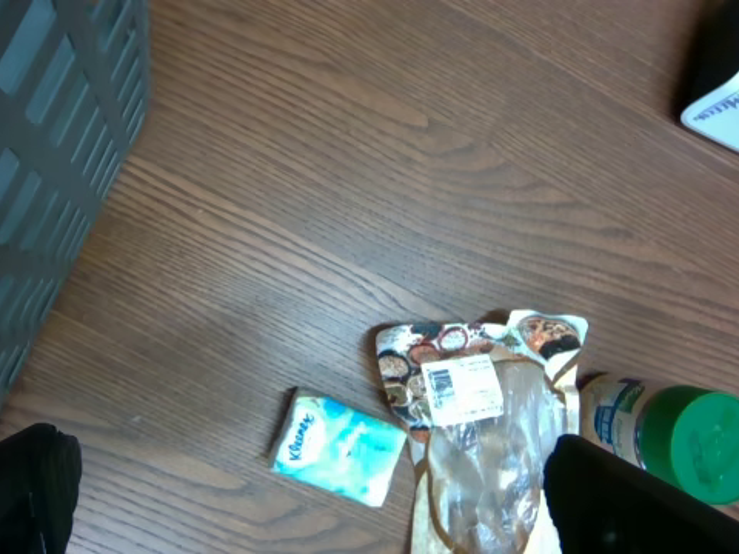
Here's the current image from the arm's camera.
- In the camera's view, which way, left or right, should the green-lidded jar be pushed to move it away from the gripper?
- Right.
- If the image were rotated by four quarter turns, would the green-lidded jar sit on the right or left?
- Right.
